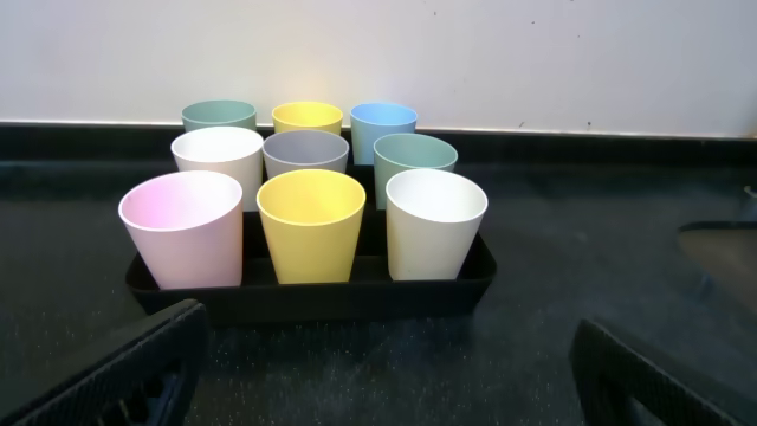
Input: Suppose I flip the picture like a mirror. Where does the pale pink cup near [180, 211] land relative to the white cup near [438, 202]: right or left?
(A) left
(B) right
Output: (B)
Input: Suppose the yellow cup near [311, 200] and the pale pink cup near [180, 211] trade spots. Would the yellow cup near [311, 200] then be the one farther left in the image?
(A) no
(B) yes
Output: (B)
